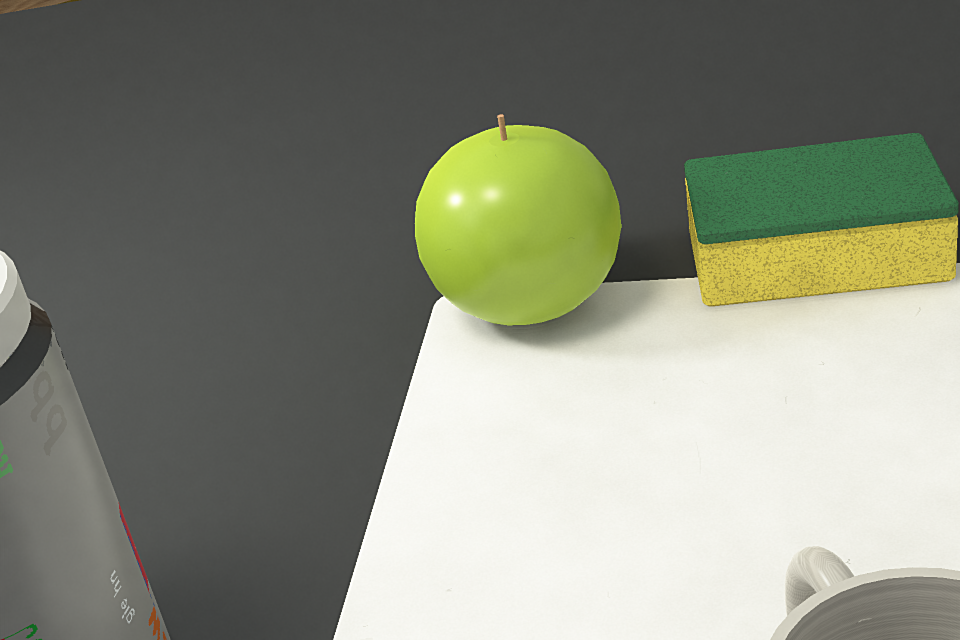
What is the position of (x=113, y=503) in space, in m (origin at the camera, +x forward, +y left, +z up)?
(0.400, 0.106, -0.053)

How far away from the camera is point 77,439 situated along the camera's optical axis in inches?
14.85

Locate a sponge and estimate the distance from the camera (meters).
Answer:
(820, 220), 0.541 meters

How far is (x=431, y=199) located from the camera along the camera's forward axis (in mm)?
546

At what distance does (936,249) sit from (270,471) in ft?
0.895

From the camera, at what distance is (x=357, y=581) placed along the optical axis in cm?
46.0

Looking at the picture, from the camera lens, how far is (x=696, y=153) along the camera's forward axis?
2.250ft

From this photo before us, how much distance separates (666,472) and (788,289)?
0.116 meters

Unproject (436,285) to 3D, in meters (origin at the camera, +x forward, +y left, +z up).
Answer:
(0.562, 0.018, 0.014)

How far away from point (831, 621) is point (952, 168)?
1.218ft

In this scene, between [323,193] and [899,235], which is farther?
[323,193]

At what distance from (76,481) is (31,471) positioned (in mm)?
19

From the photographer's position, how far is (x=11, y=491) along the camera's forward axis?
35.4 centimetres

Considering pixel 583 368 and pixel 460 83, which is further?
pixel 460 83

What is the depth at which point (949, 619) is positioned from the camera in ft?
1.052

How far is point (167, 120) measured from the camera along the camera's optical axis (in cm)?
82.4

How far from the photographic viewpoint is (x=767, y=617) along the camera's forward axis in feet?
1.377

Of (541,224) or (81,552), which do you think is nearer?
(81,552)
